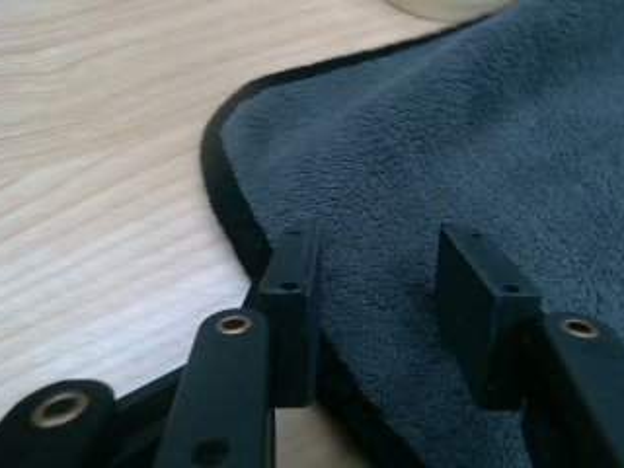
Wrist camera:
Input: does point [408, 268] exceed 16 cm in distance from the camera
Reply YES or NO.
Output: NO.
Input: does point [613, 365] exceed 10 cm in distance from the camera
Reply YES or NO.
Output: NO.
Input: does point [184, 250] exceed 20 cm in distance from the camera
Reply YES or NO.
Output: NO.
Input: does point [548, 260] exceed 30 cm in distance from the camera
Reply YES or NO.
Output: NO.
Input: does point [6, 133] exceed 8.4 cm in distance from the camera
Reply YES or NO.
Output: YES.
